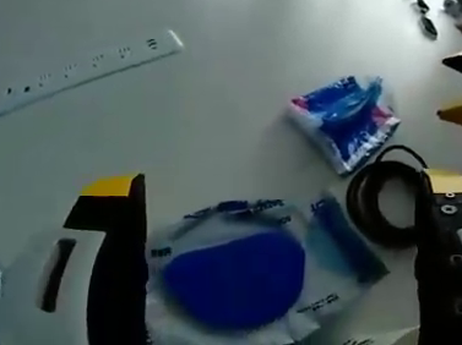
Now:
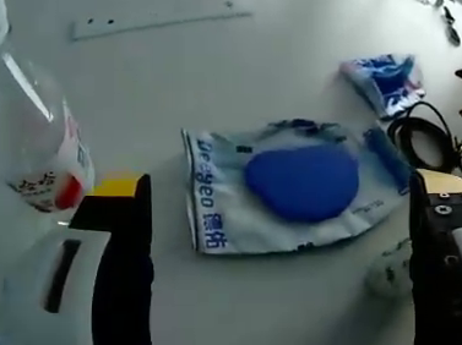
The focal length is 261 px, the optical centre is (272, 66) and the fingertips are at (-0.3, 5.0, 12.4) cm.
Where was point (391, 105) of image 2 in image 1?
[353, 153]
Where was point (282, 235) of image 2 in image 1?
out of view
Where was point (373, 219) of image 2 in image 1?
[323, 318]
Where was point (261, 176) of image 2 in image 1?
[182, 285]
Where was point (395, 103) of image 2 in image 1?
[358, 147]
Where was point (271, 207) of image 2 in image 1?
[196, 318]
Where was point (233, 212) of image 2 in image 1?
[154, 322]
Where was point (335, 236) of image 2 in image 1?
[275, 343]
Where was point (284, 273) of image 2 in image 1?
out of view
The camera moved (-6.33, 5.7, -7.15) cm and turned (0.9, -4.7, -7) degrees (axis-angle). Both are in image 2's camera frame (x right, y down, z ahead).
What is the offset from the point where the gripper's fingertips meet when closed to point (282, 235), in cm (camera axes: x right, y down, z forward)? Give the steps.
In image 1: out of view, so can't triangulate
Estimated depth ≈ 16.8 cm
Right of the camera ≈ 0.7 cm
Down from the camera ≈ 12.9 cm
From the fingertips = (right, down, depth) - fingertips = (0.7, 12.9, 16.8) - (-0.3, 5.0, 12.4) = (1.0, 7.9, 4.4) cm
Would closing now pinch that exact spot? no
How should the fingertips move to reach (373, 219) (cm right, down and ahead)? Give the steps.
In image 1: (323, 318)
Lens distortion: too large to triangulate
Estimated depth ≈ 18.6 cm
Right of the camera ≈ 8.7 cm
Down from the camera ≈ 13.3 cm
From the fingertips = (right, down, depth) - fingertips = (8.7, 13.3, 18.6) - (-0.3, 5.0, 12.4) = (9.0, 8.3, 6.2) cm
Would closing now pinch that exact spot? no
